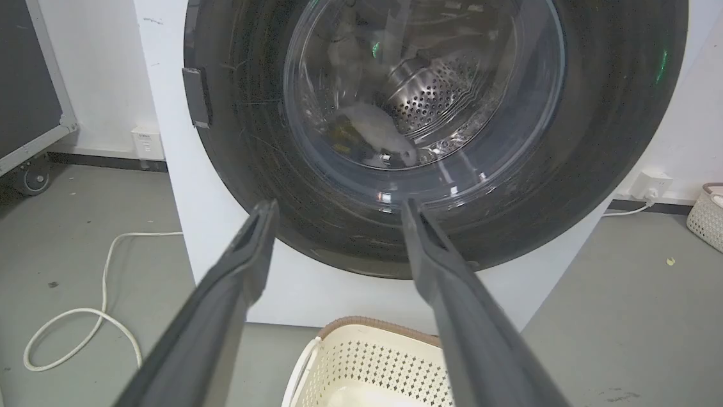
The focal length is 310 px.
Estimate the distance between the camera and the point at [231, 94].
1) 9.0 inches
2) 6.4 inches
3) 12.7 inches
4) 4.6 inches
Answer:
3
Estimate the distance between the camera and the point at [586, 8].
1) 11.3 inches
2) 2.0 inches
3) 6.4 inches
4) 3.6 inches
Answer:
1
Estimate the distance between the camera and the steel drum at [441, 88].
1) 15.3 inches
2) 32.6 inches
Answer:
1
